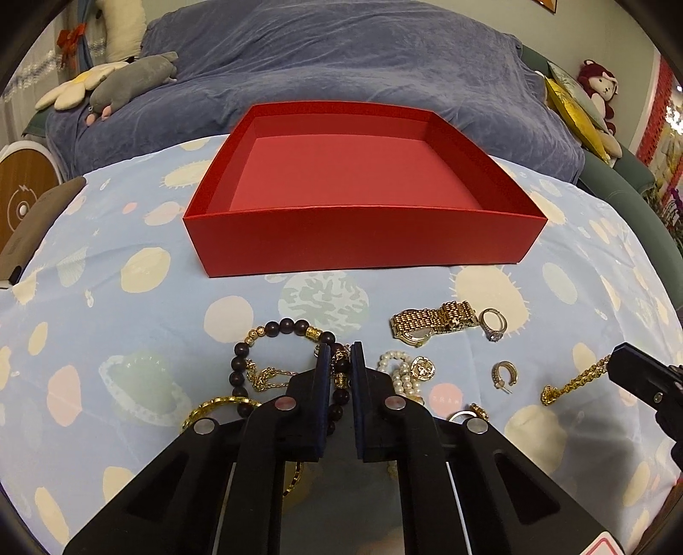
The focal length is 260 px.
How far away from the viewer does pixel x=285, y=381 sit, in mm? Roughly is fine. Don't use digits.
one hundred twenty-two millimetres
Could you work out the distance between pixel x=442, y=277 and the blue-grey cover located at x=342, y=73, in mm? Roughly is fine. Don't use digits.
eight hundred forty-one millimetres
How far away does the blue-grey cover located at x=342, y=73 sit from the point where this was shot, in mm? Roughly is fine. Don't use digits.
six hundred fifty-two millimetres
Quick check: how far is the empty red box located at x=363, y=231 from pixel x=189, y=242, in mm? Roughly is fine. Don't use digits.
one hundred thirty millimetres
